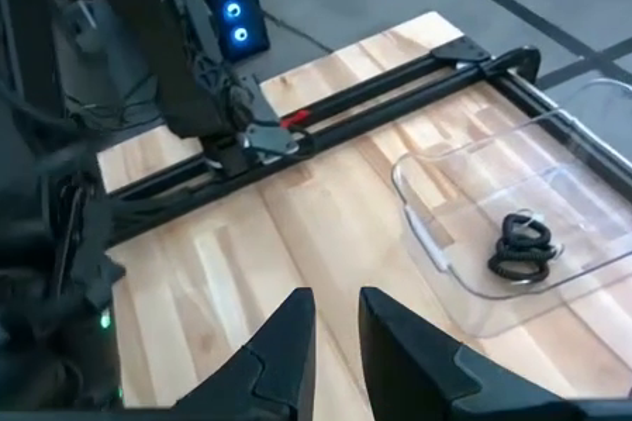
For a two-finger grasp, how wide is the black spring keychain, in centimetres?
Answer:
5.3 cm
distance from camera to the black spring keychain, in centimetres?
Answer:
45.7 cm
